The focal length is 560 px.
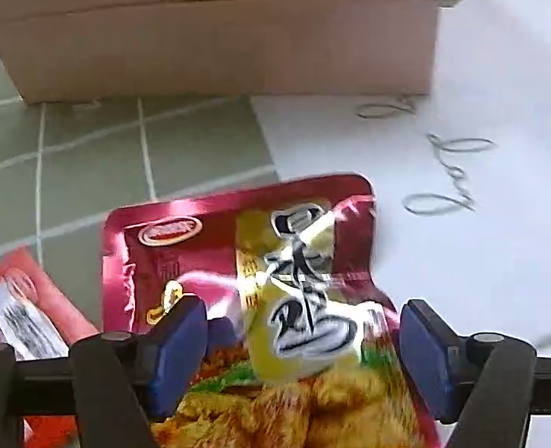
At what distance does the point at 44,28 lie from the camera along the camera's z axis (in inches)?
8.79

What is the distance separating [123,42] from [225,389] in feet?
0.511

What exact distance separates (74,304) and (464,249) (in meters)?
0.140

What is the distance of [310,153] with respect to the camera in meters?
0.223

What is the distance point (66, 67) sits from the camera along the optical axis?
24.1 centimetres

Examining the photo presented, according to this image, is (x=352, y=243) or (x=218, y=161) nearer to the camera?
(x=352, y=243)

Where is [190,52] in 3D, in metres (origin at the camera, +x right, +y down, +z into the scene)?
(-0.036, -0.072, 0.229)

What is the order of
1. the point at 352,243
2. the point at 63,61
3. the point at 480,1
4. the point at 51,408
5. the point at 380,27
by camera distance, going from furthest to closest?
1. the point at 480,1
2. the point at 63,61
3. the point at 380,27
4. the point at 352,243
5. the point at 51,408

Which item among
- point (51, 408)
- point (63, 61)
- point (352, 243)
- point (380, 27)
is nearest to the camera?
point (51, 408)

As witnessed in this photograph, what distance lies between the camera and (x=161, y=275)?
18.2cm

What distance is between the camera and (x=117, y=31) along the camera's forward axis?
222 mm

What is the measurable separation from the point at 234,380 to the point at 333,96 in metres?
0.140

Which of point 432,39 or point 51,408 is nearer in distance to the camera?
point 51,408

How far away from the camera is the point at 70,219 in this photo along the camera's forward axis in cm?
21.8

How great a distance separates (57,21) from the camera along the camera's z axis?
22.1 cm

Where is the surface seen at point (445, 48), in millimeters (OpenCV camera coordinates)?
(79, -81, 247)

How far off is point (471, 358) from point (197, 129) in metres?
0.170

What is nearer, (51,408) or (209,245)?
(51,408)

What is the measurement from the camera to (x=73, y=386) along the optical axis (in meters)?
0.084

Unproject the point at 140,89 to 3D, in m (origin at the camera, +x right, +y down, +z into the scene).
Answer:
(-0.062, -0.061, 0.249)

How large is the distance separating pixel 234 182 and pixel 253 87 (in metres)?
0.050

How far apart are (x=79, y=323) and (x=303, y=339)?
0.084 m

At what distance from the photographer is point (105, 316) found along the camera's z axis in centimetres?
18.1
